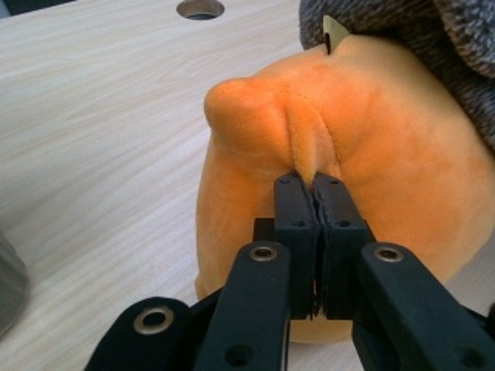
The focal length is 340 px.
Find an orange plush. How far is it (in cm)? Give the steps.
Pixel: (350, 115)
Endpoints: (203, 170), (489, 152)
Size in the image = √((489 - 203)² + (170 - 152)²) = 287 px
Actual size ≈ 10.3 cm
Distance = focal length × actual size / size in the image = 340 × 10.3 / 287 = 12.2 cm
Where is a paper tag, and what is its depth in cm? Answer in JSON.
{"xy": [336, 33], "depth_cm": 11.8}
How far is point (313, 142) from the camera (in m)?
0.10
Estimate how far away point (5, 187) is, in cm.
20.1
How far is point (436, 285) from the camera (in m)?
0.06
